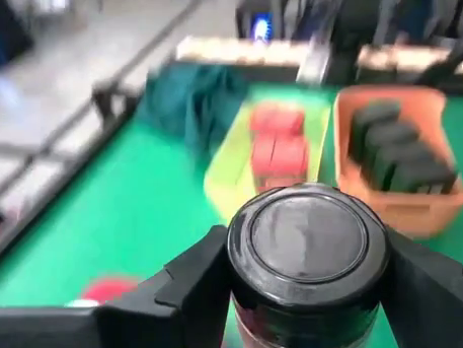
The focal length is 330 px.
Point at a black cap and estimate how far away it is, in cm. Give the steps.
Location: (309, 241)
Edge pixels: (233, 268), (385, 268)
Span in pixels = 385 - 233 = 152 px
True span ~ 3.8 cm
Depth = focal length * true span / span in pixels = 330 * 3.8 / 152 = 8.2 cm
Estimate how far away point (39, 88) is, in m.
2.483
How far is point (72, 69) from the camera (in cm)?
267.3
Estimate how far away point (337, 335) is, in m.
0.081
